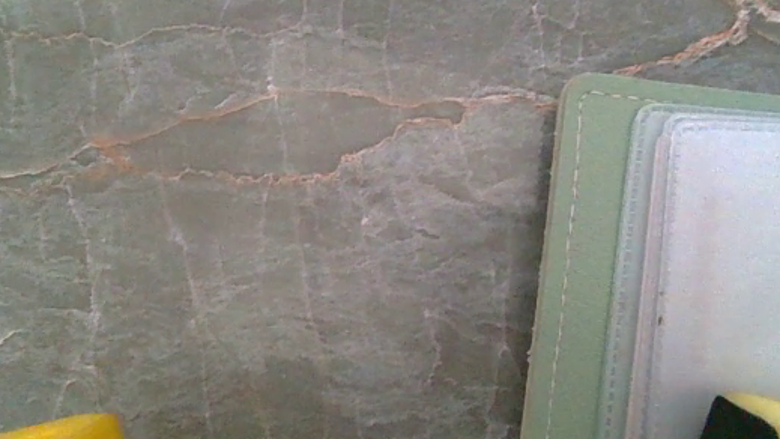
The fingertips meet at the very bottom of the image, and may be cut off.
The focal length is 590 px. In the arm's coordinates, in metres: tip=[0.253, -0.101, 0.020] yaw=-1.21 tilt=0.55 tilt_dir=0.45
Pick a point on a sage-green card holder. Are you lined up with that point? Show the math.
Sage-green card holder: pixel (577, 390)
Spot straight below the gripper: (416, 409)
Gap right in the image ~ 0.028 m
Gap up in the image ~ 0.003 m
Image right, in the arm's axes = (cos(yaw), sin(yaw)) = (cos(-1.21), sin(-1.21)) = (0.353, -0.936)
Image up, in the arm's axes = (-sin(yaw), cos(yaw)) = (0.936, 0.353)
Move = gap right * image right + gap up * image up = 0.028 * (0.353, -0.936) + 0.003 * (0.936, 0.353) = (0.013, -0.025) m
Target = tip + move = (0.253, -0.101) + (0.013, -0.025) = (0.266, -0.126) m
Distance to move = sqrt(0.013**2 + (-0.025)**2) = 0.028 m
Lined up (within 0.02 m)? 0.028 >= 0.02, so no
